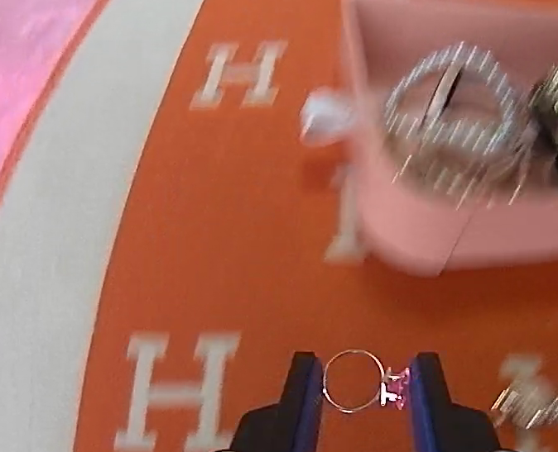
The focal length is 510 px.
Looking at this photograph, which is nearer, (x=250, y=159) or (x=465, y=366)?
(x=465, y=366)

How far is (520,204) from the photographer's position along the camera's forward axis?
165mm

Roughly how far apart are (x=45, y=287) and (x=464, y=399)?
7.06 inches

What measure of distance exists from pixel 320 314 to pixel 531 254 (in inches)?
3.67

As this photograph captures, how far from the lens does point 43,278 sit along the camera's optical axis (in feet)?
0.688

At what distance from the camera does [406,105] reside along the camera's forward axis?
24.8 cm

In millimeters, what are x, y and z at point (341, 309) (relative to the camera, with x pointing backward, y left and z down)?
(-197, -24, 33)

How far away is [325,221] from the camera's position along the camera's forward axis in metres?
0.219

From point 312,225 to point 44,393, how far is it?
0.134 m

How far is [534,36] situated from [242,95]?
16.1cm

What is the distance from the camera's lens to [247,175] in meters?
0.234

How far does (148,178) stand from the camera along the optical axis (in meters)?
0.235

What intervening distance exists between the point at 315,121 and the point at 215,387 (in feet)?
0.378

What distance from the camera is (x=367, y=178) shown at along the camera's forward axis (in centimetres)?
19.3

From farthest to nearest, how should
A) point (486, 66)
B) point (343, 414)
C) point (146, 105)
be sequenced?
point (146, 105)
point (486, 66)
point (343, 414)

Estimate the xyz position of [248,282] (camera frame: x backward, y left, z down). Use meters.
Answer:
(-0.206, 0.012, 0.023)

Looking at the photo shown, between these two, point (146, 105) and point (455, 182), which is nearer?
point (455, 182)

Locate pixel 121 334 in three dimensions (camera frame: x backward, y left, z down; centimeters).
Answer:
(-19.6, 6.5, 4.3)

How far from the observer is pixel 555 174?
207 millimetres

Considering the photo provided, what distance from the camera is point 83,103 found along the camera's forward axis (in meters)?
0.264

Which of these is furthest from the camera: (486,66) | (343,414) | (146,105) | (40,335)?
(146,105)

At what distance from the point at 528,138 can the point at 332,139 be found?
93 mm

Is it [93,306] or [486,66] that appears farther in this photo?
[486,66]
